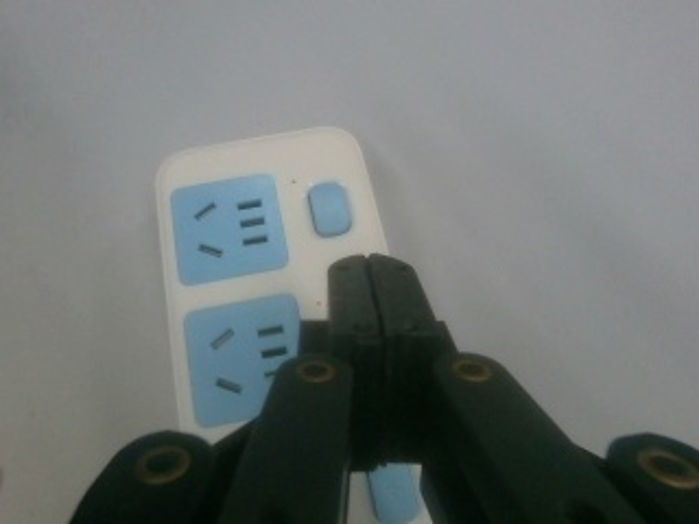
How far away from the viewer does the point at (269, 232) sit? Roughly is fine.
149 mm.
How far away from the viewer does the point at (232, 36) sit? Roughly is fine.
207 mm.
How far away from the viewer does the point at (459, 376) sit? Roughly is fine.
71 mm.
